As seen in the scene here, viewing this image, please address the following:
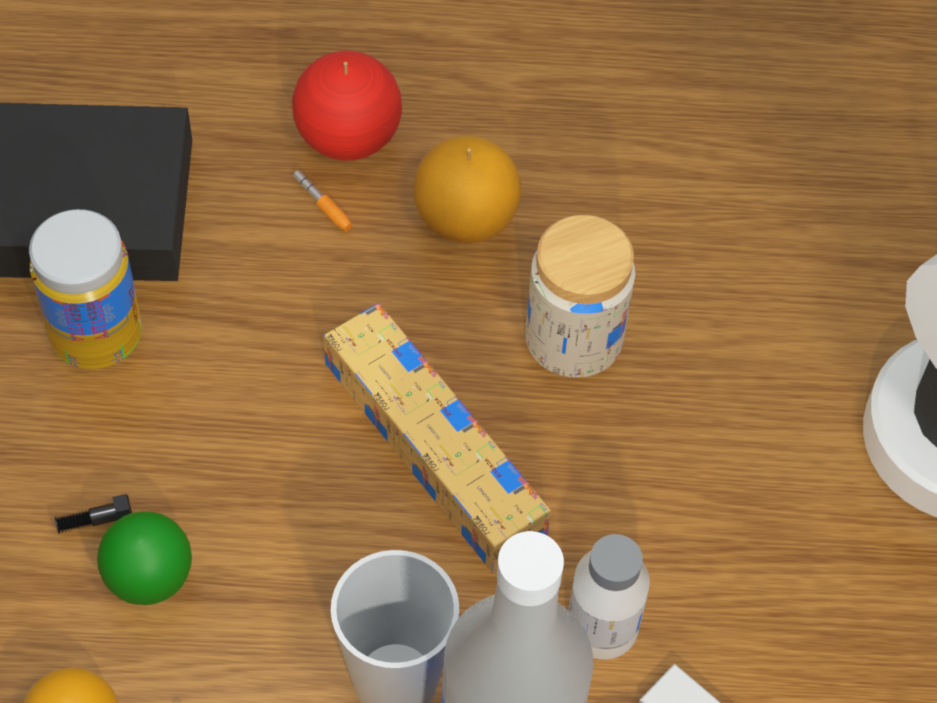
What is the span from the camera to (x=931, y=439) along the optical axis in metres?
1.269

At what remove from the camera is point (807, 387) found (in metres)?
1.331

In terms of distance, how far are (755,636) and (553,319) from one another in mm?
233

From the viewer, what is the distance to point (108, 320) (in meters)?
1.277

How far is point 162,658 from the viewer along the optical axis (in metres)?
1.218

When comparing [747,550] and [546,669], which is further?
[747,550]

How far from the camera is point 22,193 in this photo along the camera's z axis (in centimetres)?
134.8

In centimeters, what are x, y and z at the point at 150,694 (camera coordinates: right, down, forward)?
(-19.0, 20.5, 120.6)

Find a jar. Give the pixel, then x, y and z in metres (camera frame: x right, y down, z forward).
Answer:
(85,289), at (-0.236, -0.038, 1.243)

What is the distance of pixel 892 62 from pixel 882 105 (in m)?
0.042

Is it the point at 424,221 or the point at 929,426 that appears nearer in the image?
the point at 929,426

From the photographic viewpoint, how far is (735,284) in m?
1.372

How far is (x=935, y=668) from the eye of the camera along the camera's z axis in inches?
48.38

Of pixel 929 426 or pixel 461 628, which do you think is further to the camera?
pixel 929 426

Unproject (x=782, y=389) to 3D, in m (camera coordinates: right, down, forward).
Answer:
(0.207, 0.025, 1.330)

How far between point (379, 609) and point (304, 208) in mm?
333

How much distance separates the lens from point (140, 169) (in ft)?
4.467

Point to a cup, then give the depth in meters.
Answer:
(394,626), 1.205 meters

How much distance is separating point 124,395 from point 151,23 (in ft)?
1.039
